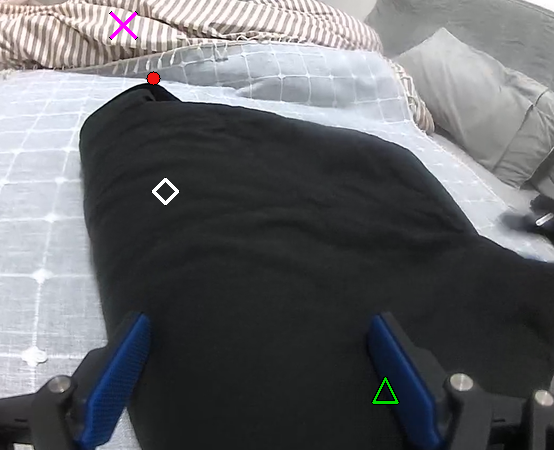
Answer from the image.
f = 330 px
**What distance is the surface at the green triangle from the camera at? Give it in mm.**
98

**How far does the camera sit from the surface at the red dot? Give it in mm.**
616

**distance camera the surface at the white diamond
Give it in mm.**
178

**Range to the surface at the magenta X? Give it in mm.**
556

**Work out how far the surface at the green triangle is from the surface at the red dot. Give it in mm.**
704

